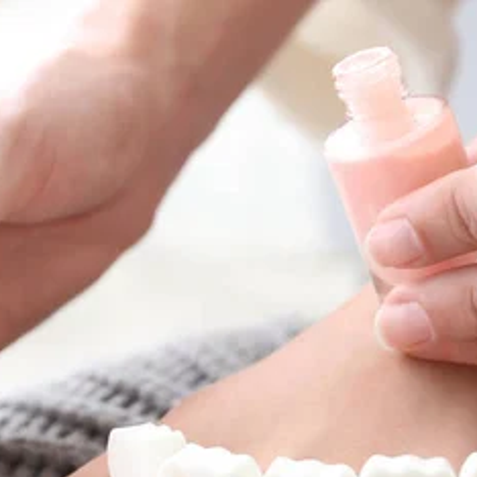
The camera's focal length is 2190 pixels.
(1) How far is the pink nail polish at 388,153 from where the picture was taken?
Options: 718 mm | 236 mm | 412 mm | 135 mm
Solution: 412 mm
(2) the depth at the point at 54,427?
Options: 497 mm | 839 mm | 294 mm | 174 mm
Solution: 497 mm
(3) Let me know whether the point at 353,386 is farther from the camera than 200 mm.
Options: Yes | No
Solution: Yes
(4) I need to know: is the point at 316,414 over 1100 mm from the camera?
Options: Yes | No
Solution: No
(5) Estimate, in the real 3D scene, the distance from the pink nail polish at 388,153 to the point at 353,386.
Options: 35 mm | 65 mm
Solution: 65 mm
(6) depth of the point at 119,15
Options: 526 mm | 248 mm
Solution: 526 mm
